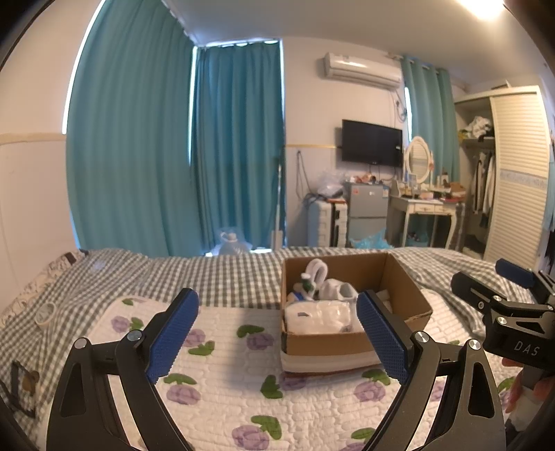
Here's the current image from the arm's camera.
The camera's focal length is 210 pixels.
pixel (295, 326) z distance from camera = 0.224 metres.
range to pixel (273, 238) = 2.040 metres.
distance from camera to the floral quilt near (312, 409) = 0.202 metres.
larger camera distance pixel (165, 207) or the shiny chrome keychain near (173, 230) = Not visible.
